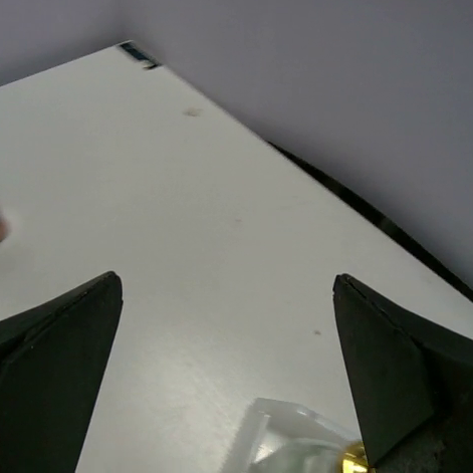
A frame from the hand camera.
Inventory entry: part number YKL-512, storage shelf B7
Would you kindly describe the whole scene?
A pale, mostly bare surface with a few small marks stretches out in front of a plain greyish wall. Two dark gripper fingers come in from the lower left and right. Near the bottom edge is a partly visible clear, plastic-looking item with something shiny and gold beside it.
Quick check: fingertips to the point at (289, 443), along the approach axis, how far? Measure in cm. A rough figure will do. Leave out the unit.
2
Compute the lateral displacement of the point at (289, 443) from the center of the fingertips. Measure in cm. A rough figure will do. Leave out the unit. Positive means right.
+6
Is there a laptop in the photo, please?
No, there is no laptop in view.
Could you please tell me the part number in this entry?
The part number is YKL-512.
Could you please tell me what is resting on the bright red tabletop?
The tabletop is white, not red.
